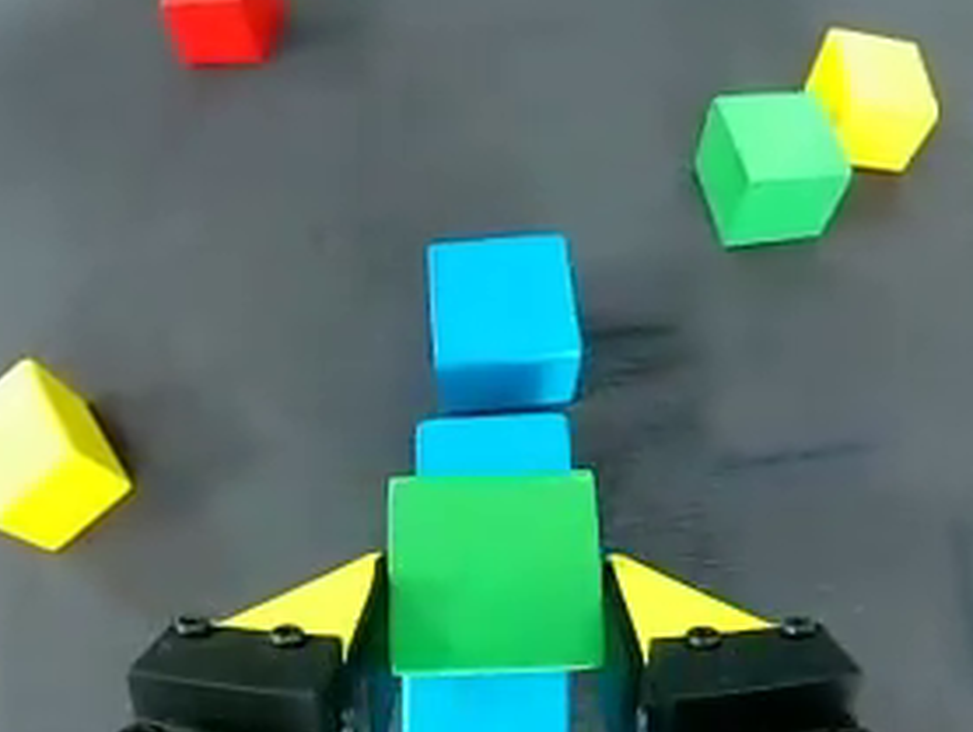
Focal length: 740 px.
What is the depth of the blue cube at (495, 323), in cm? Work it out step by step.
Physical span ≈ 3.0 cm
Edges: (431, 328), (574, 319)
Span in pixels = √((574 − 431)² + (328 − 319)²) = 143 px
Depth = focal length × physical span ÷ span in pixels = 740 × 3.0 ÷ 143 = 15.5 cm
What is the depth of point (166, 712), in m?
0.065
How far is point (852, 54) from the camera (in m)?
0.193
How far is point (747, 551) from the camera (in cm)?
15.8
